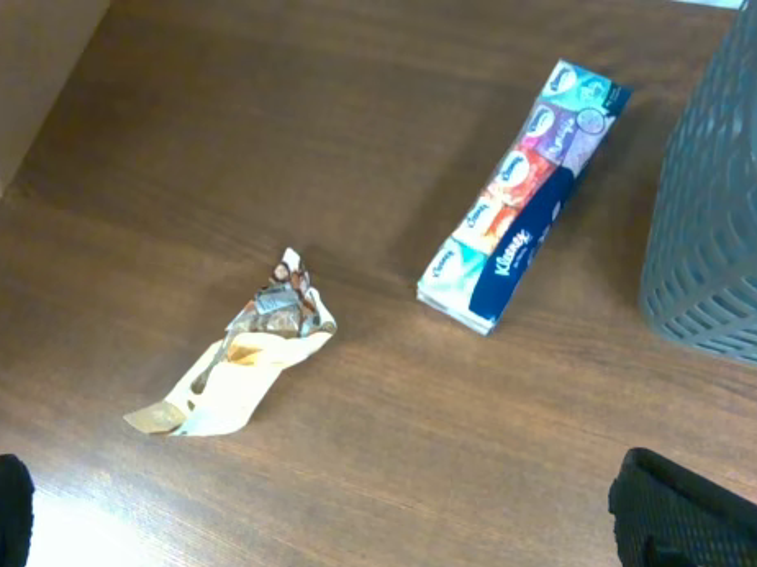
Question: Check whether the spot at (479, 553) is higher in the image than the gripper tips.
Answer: no

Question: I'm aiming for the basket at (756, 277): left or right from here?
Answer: right

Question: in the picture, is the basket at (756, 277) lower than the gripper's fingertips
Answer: no

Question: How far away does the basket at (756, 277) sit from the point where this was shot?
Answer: approx. 28 centimeters

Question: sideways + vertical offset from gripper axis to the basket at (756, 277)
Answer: right by 21 centimeters; down by 4 centimeters

